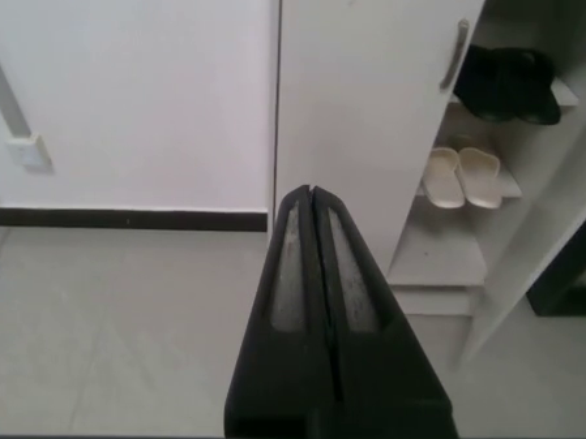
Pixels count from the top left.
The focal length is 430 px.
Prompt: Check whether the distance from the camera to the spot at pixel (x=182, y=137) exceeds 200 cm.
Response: No

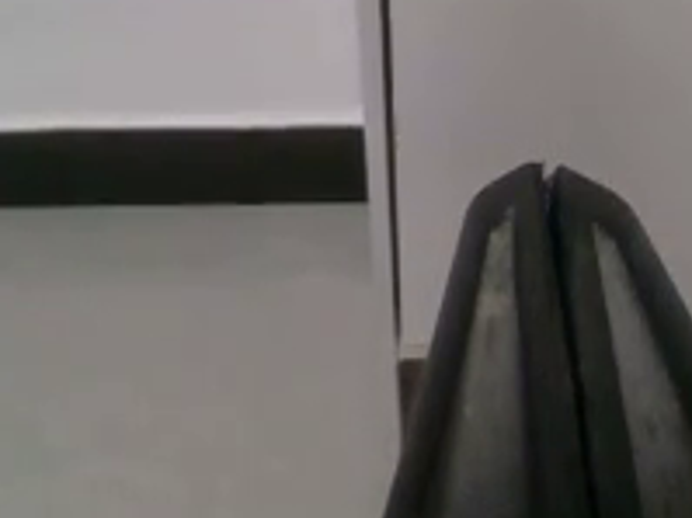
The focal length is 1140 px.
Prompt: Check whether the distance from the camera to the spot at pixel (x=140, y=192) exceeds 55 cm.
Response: Yes

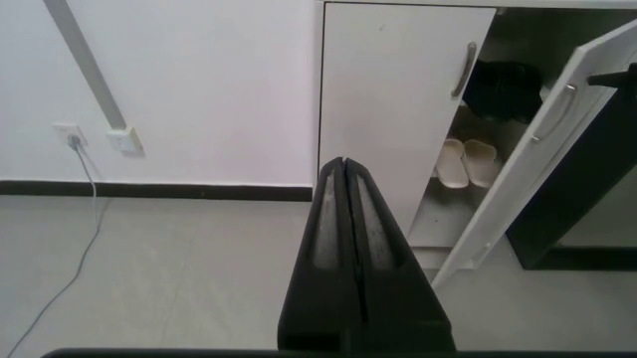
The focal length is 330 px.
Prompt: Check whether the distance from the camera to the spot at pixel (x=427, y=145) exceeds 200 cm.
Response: No

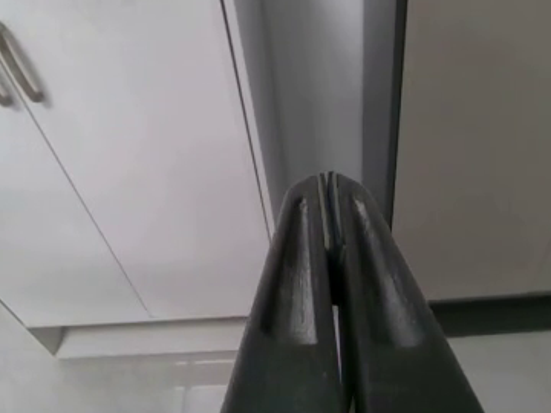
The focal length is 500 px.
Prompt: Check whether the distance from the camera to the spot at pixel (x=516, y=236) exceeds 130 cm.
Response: No

